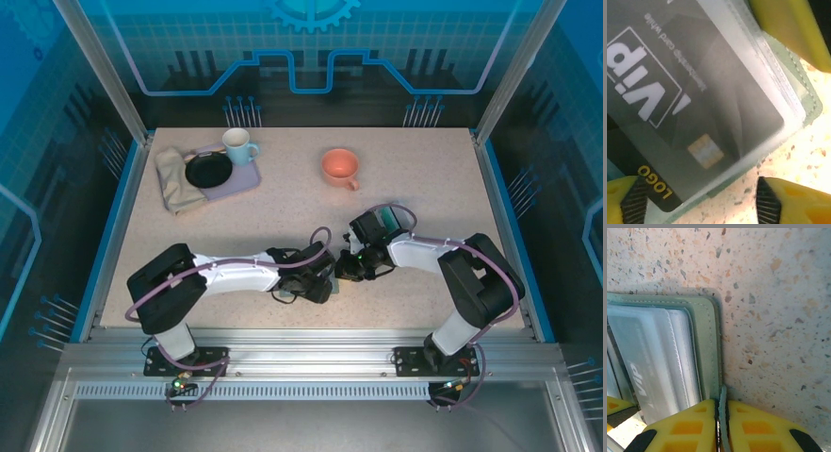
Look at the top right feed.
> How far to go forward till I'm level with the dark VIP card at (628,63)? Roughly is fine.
1 cm
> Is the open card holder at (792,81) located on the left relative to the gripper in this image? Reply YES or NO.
NO
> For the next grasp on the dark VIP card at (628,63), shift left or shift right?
left
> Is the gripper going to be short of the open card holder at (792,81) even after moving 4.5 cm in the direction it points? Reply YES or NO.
NO
